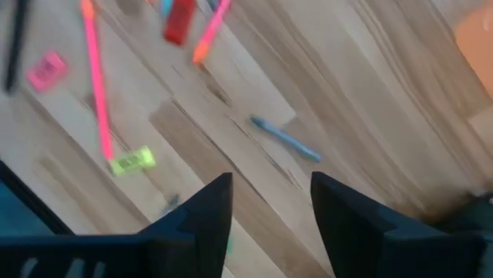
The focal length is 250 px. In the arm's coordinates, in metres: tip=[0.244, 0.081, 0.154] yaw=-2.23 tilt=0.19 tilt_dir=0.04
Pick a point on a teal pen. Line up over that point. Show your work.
Teal pen: pixel (260, 123)
Spot straight below the gripper: (280, 124)
Offset right in the picture ~ -0.021 m
Offset up in the picture ~ 0.001 m
Picture right, in the arm's axes = (cos(yaw), sin(yaw)) = (cos(-2.23), sin(-2.23)) = (-0.612, -0.790)
Picture up, in the arm's axes = (-sin(yaw), cos(yaw)) = (0.790, -0.612)
Move = offset right * picture right + offset up * picture up = -0.021 * (-0.612, -0.790) + 0.001 * (0.790, -0.612) = (0.014, 0.016) m
New position = tip + move = (0.244, 0.081) + (0.014, 0.016) = (0.258, 0.097) m
Distance to move = sqrt(0.014**2 + 0.016**2) = 0.021 m
Lined up already (within 0.02 m)? 0.021 >= 0.02, so no
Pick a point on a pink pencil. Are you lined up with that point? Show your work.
Pink pencil: pixel (89, 38)
Spot straight below the gripper: (280, 124)
Offset right in the picture ~ -0.204 m
Offset up in the picture ~ 0.090 m
Picture right, in the arm's axes = (cos(yaw), sin(yaw)) = (cos(-2.23), sin(-2.23)) = (-0.612, -0.790)
Picture up, in the arm's axes = (-sin(yaw), cos(yaw)) = (0.790, -0.612)
Move = offset right * picture right + offset up * picture up = -0.204 * (-0.612, -0.790) + 0.090 * (0.790, -0.612) = (0.196, 0.106) m
New position = tip + move = (0.244, 0.081) + (0.196, 0.106) = (0.440, 0.187) m
Distance to move = sqrt(0.196**2 + 0.106**2) = 0.223 m
Lined up (within 0.02 m)? 0.223 >= 0.02, so no
